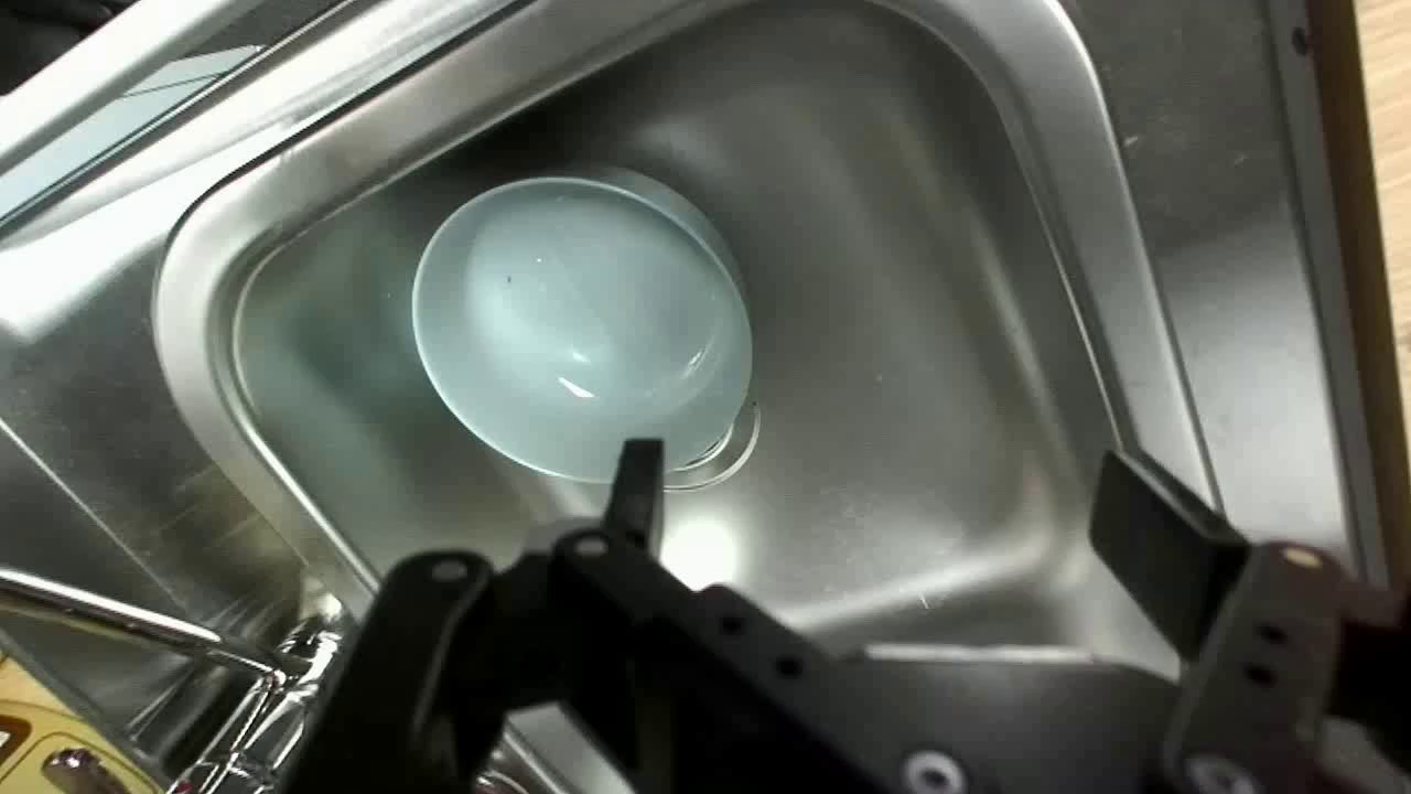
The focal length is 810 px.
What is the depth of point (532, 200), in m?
0.436
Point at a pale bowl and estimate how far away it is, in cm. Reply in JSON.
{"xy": [573, 321], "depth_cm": 47.5}
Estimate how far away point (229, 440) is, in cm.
37.3
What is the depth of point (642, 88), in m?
0.410
